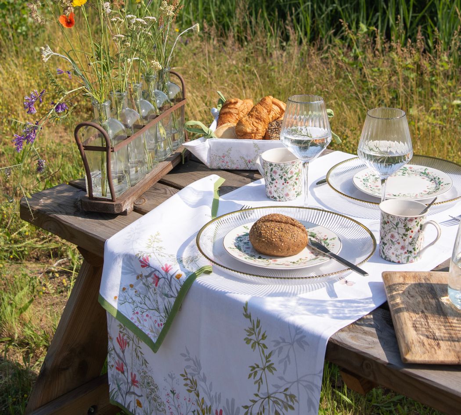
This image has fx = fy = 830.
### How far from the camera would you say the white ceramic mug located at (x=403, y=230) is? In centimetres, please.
roughly 142 centimeters

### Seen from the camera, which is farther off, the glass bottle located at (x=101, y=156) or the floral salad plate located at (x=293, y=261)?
the glass bottle

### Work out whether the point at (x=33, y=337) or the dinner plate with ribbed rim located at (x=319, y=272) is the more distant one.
the point at (x=33, y=337)

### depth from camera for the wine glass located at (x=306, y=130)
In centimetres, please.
roughly 161 centimeters

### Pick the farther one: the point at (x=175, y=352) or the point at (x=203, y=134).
the point at (x=203, y=134)

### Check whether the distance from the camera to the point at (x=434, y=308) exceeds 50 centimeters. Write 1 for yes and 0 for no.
1

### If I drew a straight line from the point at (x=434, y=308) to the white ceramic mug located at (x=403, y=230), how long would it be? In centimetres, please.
roughly 17 centimeters

